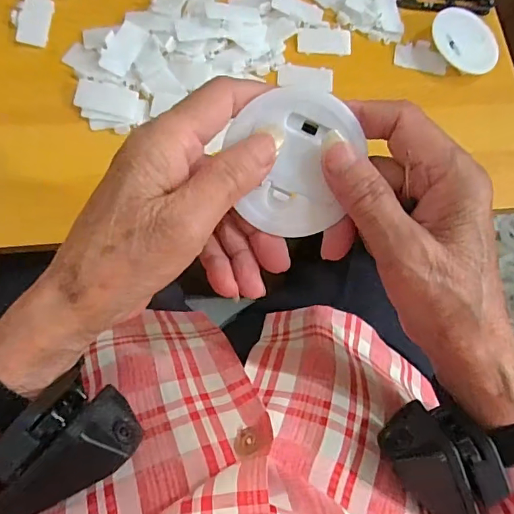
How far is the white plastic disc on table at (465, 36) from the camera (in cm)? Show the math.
Opposite edges: (463, 8), (463, 73)
Physical size ≈ 5.7 cm
Size in pixels = 73 - 8 = 65 px
Focal length ≈ 470 px
Depth = focal length × physical size / size in pixels = 470 × 5.7 / 65 = 41.2 cm
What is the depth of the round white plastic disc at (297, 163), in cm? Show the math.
Opposite edges: (295, 87), (295, 237)
Physical size ≈ 7.0 cm
Size in pixels = 237 - 87 = 150 px
Depth = focal length × physical size / size in pixels = 470 × 7.0 / 150 = 21.9 cm
